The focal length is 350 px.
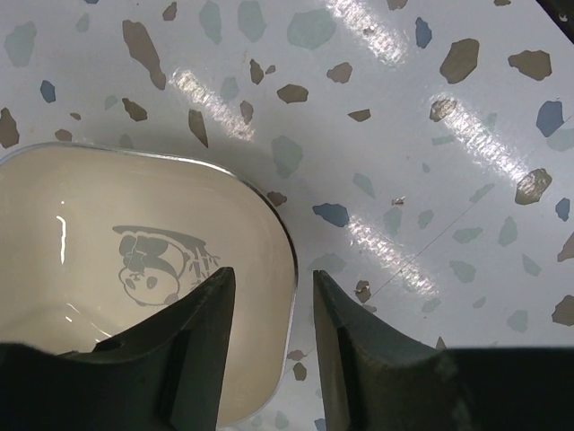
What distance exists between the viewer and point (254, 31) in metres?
0.15

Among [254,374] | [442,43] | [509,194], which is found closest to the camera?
[442,43]

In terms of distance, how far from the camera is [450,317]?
194 millimetres

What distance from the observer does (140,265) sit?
0.631ft

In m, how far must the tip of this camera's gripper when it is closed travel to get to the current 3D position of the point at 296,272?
0.04

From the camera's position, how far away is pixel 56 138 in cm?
17.2

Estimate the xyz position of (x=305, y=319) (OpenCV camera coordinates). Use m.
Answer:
(0.007, 0.057, 0.199)

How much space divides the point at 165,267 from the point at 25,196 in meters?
0.07

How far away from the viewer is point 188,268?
0.19m

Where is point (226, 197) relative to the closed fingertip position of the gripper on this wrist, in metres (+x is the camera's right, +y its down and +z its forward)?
(-0.025, -0.035, 0.028)

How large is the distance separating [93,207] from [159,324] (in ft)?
0.41

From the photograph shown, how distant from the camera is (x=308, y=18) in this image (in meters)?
0.15

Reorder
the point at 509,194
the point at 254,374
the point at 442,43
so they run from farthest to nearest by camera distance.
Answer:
the point at 254,374 > the point at 509,194 > the point at 442,43

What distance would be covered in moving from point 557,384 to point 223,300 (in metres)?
0.10

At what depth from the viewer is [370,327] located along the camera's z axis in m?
0.09

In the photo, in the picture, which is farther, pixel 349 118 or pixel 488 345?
pixel 488 345

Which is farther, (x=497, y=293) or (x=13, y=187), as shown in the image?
(x=497, y=293)

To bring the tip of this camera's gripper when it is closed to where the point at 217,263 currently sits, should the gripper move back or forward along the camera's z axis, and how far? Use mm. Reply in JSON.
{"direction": "forward", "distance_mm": 41}

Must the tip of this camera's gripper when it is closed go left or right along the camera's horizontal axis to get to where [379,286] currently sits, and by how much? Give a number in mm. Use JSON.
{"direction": "right", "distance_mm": 56}

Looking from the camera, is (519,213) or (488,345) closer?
(519,213)

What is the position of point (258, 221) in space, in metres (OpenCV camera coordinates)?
(-0.017, 0.002, 0.180)

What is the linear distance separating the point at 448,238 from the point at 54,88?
0.21m

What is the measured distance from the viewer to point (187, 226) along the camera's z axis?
18.3cm

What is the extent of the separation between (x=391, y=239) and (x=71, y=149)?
0.16 metres

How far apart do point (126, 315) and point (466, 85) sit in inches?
8.51

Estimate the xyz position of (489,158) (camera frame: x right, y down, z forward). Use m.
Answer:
(0.093, -0.028, 0.164)

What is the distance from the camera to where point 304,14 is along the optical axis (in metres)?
0.15
